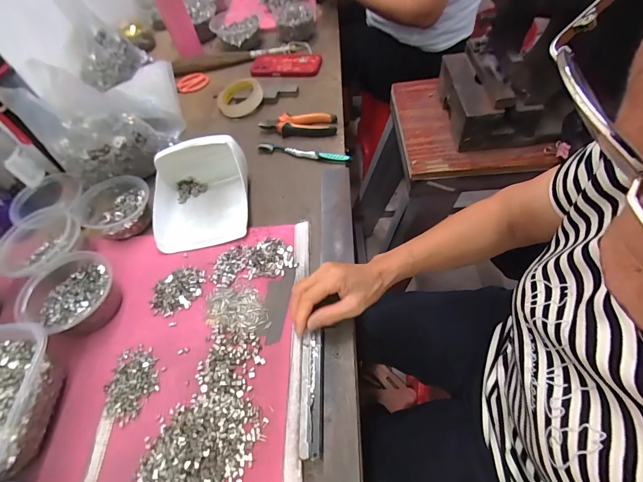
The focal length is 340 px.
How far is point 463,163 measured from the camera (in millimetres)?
619

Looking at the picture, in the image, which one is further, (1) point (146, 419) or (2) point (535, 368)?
(1) point (146, 419)

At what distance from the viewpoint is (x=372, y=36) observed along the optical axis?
1.13 meters

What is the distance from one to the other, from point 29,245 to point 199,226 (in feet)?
0.98

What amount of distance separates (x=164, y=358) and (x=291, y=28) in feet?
2.71

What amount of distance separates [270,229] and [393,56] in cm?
98.9

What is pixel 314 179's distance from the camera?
1.914 feet

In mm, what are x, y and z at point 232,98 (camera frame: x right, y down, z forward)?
(-198, -316, 742)

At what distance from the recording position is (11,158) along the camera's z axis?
0.56 meters

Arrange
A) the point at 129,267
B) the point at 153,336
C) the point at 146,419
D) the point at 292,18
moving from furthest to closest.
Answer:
the point at 292,18 > the point at 129,267 > the point at 153,336 > the point at 146,419

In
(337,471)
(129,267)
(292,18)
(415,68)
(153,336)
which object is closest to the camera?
(337,471)

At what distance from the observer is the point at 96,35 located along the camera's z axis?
76.5cm

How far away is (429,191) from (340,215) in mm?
232

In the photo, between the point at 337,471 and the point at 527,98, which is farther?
the point at 527,98

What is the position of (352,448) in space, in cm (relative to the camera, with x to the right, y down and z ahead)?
(3.4, 22.6, 36.4)

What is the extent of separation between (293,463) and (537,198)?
0.42 m

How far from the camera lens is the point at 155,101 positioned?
2.179 feet

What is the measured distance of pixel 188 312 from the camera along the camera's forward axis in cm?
46.2

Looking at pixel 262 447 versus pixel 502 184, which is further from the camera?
pixel 502 184

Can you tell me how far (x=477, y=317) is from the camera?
0.56 meters

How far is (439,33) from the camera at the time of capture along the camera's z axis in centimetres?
101.3

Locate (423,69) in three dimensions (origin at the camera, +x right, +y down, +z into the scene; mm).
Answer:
(374, -630, 1233)

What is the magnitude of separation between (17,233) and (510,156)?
0.84 m
